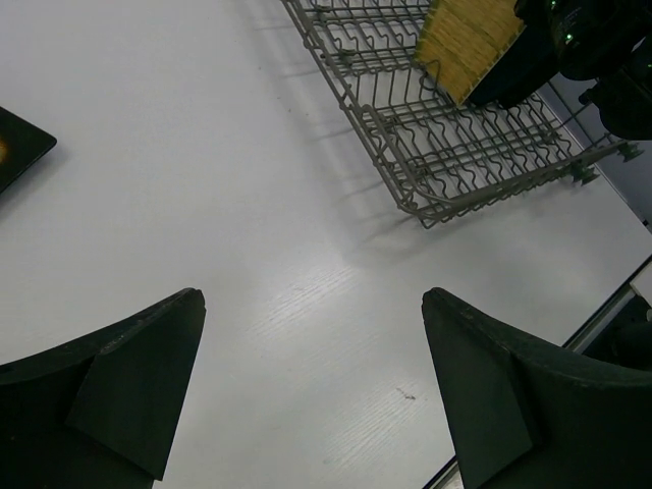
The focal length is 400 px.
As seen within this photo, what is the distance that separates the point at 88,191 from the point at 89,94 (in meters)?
0.119

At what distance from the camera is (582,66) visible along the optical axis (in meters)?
0.352

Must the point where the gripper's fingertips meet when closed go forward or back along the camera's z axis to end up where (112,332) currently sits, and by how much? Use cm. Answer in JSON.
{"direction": "back", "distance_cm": 5.1}

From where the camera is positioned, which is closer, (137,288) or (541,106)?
(137,288)

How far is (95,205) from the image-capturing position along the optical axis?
379 millimetres

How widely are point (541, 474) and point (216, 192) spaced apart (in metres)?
0.400

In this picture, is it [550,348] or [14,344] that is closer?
[550,348]

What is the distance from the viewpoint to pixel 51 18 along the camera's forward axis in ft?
1.459

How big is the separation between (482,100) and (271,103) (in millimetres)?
316

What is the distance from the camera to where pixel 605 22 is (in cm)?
33.2

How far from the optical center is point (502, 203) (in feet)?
1.823

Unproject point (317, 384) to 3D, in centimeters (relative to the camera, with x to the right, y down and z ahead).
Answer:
(-1.1, 12.8, 38.0)

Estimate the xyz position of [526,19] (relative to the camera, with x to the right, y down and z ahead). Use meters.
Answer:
(0.212, -0.247, 0.423)

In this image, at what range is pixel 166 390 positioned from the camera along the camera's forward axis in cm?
11.6

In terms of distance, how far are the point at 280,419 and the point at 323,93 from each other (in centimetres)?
40.2

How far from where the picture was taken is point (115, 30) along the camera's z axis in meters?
0.465

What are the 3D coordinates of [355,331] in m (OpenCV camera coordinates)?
(0.027, 0.084, 0.413)

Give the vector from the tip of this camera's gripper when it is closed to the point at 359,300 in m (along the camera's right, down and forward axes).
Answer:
(0.038, 0.037, 0.279)

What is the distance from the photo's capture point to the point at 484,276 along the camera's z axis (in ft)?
1.624

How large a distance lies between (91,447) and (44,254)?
33.8 centimetres

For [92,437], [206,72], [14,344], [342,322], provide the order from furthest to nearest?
[206,72] > [342,322] > [14,344] > [92,437]

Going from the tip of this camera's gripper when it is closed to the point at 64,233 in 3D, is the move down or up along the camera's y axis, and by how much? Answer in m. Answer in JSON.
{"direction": "up", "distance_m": 0.031}

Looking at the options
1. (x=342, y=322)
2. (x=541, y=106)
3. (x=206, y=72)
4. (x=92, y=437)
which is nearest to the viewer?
(x=92, y=437)

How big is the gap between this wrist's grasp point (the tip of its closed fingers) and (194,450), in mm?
256

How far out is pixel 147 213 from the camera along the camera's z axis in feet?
1.284

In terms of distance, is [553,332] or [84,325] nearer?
[84,325]

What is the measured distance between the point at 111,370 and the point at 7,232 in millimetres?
351
